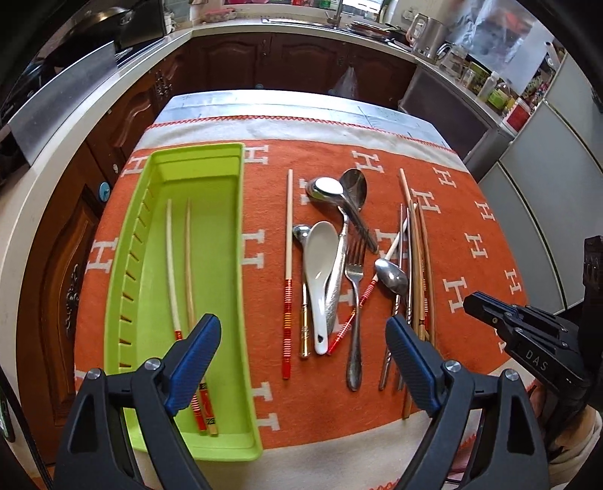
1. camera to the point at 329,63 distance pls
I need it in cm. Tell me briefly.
The depth of the point at 329,63 is 80.7 centimeters.
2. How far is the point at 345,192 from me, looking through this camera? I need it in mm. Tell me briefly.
The point at 345,192 lies at roughly 256 millimeters from the camera.
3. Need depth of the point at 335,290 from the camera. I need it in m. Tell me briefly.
The z-distance from the camera to the point at 335,290 is 0.222 meters.
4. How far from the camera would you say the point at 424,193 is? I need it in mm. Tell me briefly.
From where the picture was taken, the point at 424,193 is about 322 millimeters away.
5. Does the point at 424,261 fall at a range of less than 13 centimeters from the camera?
no
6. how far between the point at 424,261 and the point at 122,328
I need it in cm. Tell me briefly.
Measured point to point, the point at 424,261 and the point at 122,328 are 32.8 centimeters apart.
